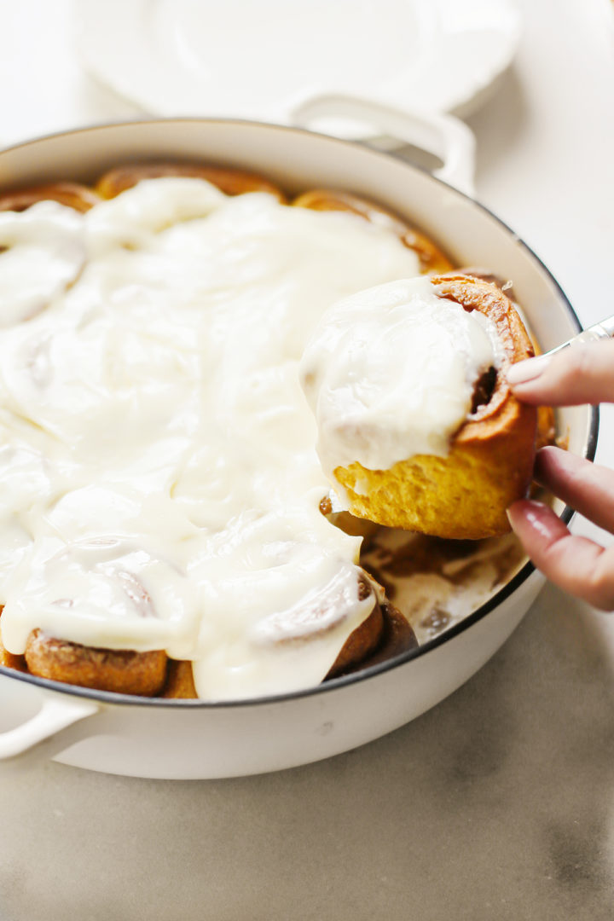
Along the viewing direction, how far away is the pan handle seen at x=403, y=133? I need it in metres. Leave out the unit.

0.611

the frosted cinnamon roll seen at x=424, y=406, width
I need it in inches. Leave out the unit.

3.5

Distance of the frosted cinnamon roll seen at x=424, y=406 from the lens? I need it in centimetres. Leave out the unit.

41.6

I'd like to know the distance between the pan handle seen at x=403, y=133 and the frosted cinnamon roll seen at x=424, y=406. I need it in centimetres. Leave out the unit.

24.0

